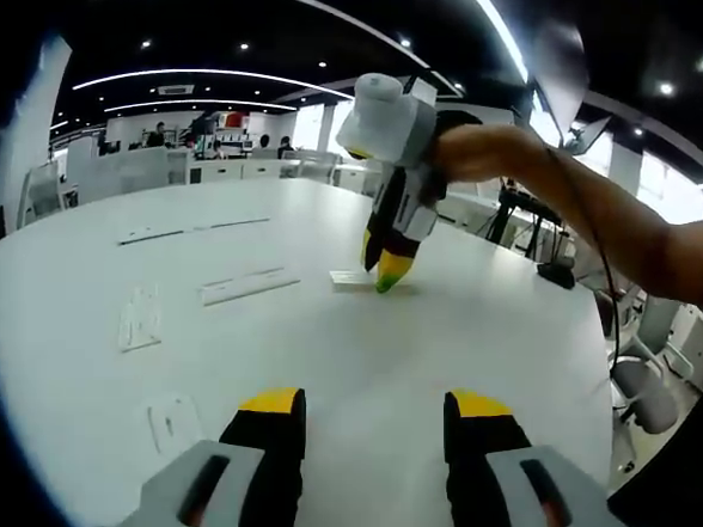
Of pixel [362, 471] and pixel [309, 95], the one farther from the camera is pixel [309, 95].
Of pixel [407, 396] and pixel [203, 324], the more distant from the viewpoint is pixel [203, 324].
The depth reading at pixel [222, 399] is 4.6 in.
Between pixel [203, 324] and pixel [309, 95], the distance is 266.8 in.
